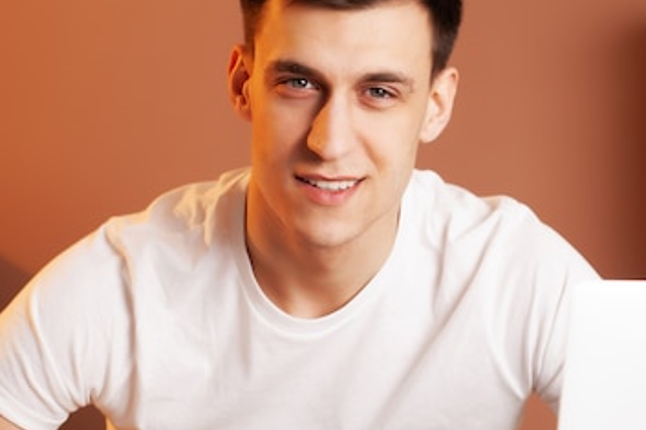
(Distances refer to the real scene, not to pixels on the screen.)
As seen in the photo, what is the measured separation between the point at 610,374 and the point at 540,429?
74.2 inches

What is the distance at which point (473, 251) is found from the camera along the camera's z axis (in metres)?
1.97

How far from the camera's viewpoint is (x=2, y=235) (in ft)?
10.1

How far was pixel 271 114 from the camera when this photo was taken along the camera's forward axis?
180cm

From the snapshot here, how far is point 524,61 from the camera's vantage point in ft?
9.81

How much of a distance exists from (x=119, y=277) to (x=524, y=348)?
1.75ft

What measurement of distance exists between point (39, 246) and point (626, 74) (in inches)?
49.0

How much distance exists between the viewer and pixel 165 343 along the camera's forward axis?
1.89 meters

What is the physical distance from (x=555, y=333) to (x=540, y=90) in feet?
3.76

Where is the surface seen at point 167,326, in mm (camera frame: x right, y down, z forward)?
(-198, 143, 1895)

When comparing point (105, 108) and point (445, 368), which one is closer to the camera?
point (445, 368)

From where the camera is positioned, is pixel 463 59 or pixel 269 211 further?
pixel 463 59

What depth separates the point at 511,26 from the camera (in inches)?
118

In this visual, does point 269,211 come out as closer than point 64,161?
Yes

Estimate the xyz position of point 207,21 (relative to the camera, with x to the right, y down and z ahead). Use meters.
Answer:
(-0.23, -0.40, 3.05)

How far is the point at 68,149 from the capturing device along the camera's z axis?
120 inches

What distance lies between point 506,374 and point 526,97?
117cm

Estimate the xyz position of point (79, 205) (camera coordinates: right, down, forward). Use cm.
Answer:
(-50, -2, 304)

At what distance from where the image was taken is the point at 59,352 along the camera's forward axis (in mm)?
1847

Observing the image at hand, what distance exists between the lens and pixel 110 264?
6.28 ft

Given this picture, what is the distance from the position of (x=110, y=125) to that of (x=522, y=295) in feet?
4.44
